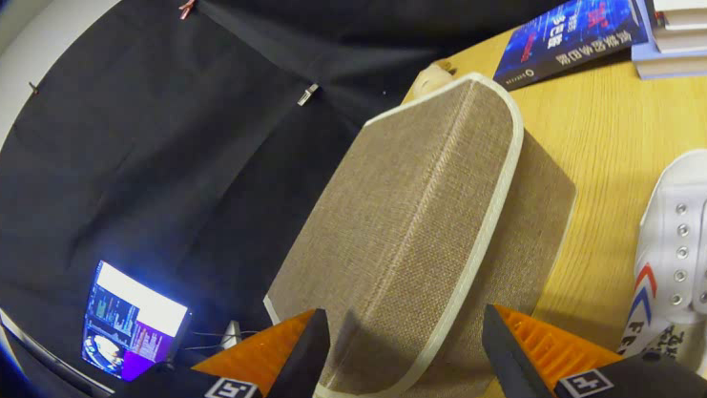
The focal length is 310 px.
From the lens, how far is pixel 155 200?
2.899 ft

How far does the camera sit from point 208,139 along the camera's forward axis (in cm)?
96.9

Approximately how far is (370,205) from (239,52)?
1107 millimetres

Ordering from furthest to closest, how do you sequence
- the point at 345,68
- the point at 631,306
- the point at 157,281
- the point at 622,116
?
the point at 345,68, the point at 157,281, the point at 622,116, the point at 631,306

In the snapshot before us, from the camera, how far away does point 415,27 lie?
0.738 metres

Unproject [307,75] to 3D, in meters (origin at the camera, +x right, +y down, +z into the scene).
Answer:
(-0.183, -0.511, 1.062)

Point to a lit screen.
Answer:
[132, 321]

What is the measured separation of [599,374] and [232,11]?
4.324ft

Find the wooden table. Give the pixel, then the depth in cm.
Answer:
[609,128], 25.0 cm

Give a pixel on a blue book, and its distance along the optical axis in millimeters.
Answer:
(571, 32), 286 millimeters

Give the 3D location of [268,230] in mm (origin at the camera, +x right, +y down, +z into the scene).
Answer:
(-291, 122, 1037)

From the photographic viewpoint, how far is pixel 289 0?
2.578ft

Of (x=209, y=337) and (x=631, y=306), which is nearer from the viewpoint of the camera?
(x=631, y=306)

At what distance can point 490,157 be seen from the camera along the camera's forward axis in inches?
6.89

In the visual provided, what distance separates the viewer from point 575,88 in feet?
1.035

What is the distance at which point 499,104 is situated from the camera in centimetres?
17.9

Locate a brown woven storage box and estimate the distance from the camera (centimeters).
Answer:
(418, 233), 15.9 centimeters

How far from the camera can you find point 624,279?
0.174 m

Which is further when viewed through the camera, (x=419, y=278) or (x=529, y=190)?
(x=529, y=190)

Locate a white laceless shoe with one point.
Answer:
(690, 252)

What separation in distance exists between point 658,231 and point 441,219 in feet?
0.571

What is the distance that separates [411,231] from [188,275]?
0.996 meters
